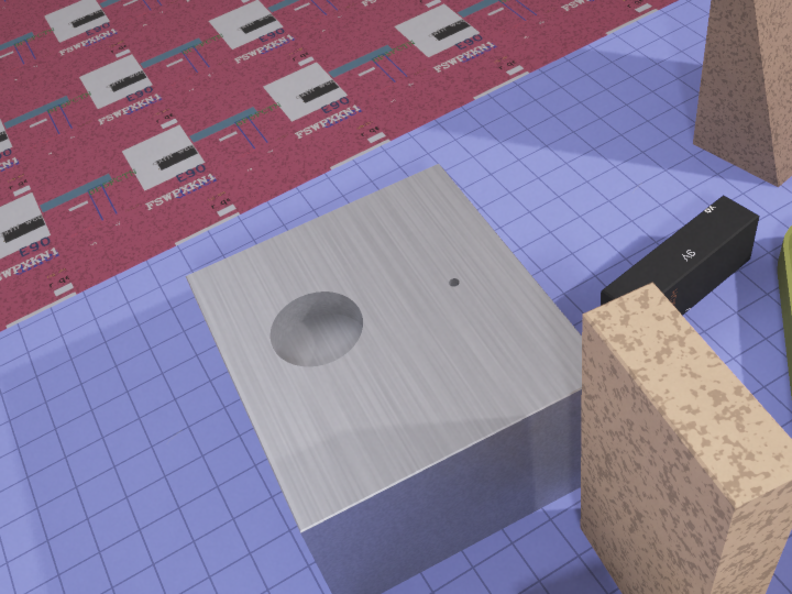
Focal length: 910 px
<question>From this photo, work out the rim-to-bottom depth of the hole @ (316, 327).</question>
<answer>1.4 centimetres</answer>
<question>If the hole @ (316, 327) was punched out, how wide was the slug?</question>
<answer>3.7 centimetres</answer>
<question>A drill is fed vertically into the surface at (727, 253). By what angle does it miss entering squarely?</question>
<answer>90°</answer>
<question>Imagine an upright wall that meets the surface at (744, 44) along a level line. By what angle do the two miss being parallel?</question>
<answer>0°</answer>
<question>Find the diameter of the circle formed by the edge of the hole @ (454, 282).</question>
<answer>0.4 centimetres</answer>
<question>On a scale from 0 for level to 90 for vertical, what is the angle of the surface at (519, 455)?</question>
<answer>90°</answer>
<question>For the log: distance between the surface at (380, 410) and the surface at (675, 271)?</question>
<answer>15.7 centimetres</answer>
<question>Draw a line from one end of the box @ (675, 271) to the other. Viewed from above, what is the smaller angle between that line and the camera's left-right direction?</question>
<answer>39°</answer>
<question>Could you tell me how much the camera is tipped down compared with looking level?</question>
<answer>49°</answer>
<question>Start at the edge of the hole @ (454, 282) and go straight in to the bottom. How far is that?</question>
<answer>0.3 centimetres</answer>
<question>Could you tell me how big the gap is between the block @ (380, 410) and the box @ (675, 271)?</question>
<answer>3.8 centimetres</answer>
